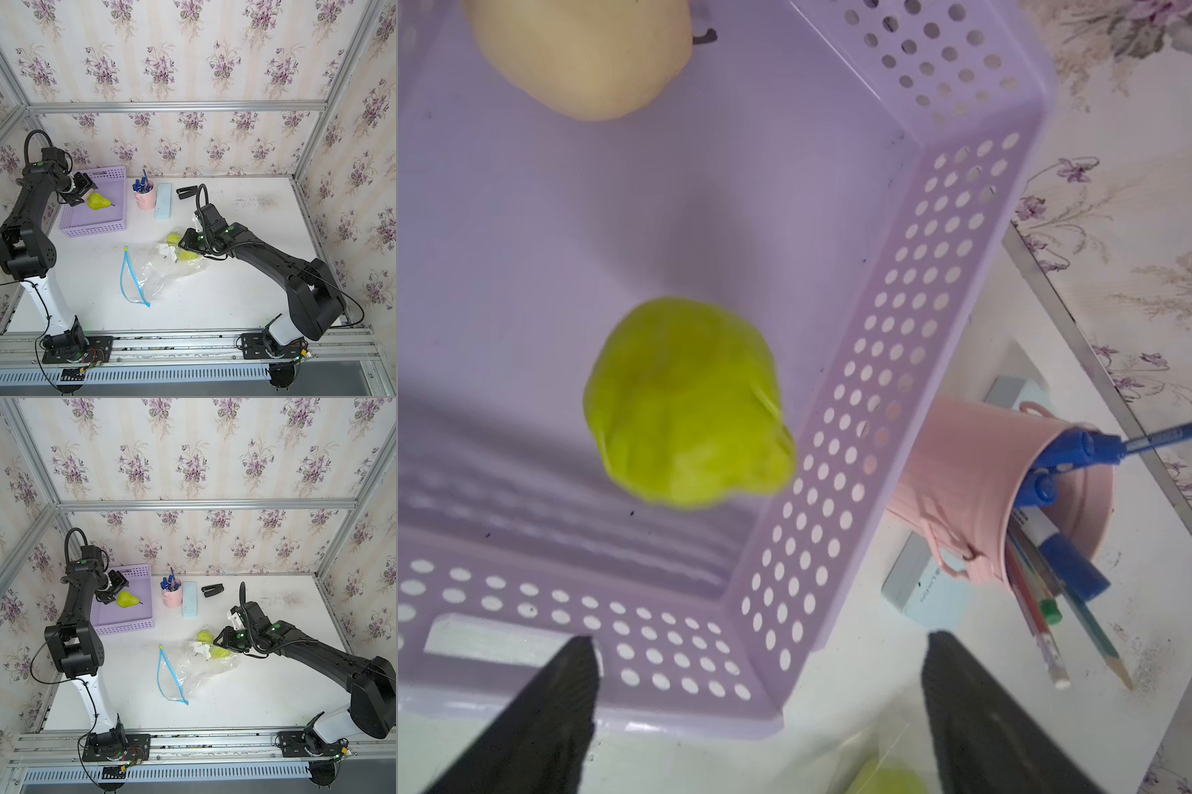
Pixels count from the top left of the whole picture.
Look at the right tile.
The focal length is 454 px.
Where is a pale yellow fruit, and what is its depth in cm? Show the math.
Position in the image: (580, 48)
Opposite edges: (488, 61), (688, 61)
Span in the image = 688 − 488 = 200 px
Real span ≈ 7.5 cm
Depth = focal length × real span ÷ span in the image = 454 × 7.5 ÷ 200 = 17.0 cm
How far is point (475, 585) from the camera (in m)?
0.20
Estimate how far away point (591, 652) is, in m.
0.09
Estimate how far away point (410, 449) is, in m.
0.20
